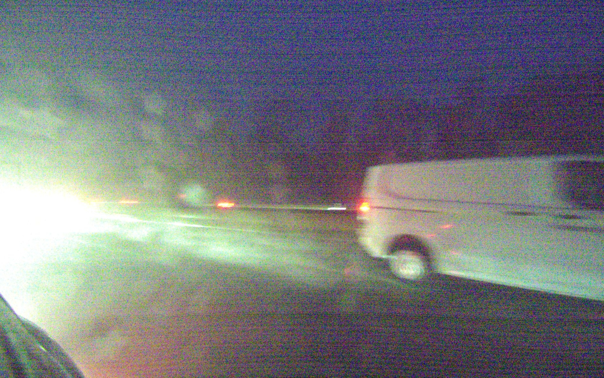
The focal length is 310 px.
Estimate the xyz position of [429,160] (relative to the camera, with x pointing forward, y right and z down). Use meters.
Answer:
(4.76, 2.01, -0.41)

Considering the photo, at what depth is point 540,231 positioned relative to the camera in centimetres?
395

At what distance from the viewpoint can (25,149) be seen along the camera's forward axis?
3.34 metres

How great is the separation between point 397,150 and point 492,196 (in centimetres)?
148

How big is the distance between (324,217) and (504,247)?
2.86m

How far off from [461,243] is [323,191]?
8.41 ft

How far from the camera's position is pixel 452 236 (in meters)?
4.49

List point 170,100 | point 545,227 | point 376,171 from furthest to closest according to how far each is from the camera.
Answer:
point 376,171
point 545,227
point 170,100

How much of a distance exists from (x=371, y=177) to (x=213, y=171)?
3.32 metres

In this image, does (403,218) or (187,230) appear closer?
(403,218)

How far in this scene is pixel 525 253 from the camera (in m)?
3.98

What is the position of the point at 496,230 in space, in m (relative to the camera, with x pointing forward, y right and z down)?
(4.17, 2.64, 0.54)

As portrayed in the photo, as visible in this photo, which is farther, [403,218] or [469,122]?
[469,122]

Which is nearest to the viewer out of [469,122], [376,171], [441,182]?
[441,182]

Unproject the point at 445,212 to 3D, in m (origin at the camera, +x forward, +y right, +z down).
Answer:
(4.58, 2.17, 0.35)

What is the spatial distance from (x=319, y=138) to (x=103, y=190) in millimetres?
11130

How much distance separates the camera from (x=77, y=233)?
12982mm

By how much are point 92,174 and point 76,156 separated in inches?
26.7

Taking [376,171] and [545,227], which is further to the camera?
[376,171]

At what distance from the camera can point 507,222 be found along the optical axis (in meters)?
4.12

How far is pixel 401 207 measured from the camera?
4.99 meters

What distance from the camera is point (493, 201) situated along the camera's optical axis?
4.35 meters

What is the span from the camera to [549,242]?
12.8ft
